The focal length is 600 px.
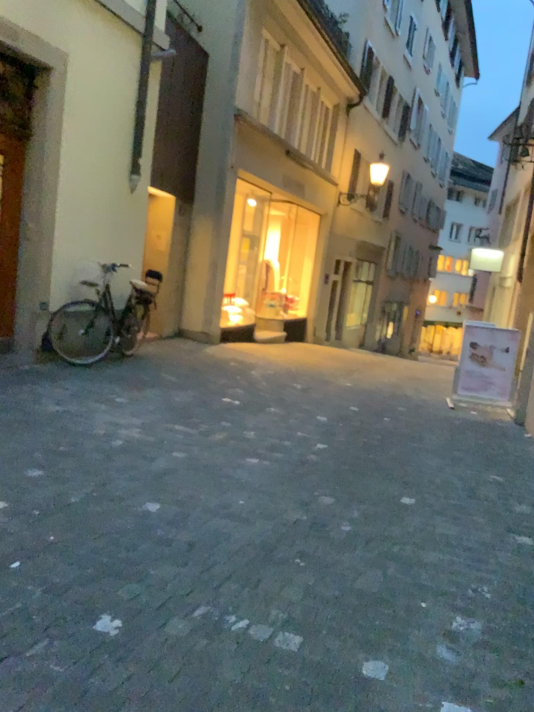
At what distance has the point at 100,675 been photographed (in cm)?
185

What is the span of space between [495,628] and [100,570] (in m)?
1.60

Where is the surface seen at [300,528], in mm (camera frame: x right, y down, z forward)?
(176, 923, 3059)

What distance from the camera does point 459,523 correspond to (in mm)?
3363

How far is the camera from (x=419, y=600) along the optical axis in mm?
2471

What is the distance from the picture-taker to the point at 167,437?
4.36m

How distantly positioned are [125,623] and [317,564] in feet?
3.02

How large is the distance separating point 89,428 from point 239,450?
1.09m

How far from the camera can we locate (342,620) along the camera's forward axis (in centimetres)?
228

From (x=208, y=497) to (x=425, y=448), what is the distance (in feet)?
7.34

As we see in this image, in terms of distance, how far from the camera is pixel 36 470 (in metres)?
3.41

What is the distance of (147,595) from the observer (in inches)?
91.1

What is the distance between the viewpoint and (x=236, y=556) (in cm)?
269

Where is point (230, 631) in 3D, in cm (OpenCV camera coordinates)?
(-13, 101, 214)

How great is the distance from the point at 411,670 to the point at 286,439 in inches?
105

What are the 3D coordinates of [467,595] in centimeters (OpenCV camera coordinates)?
(86, 106, 256)

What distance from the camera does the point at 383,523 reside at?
325 centimetres
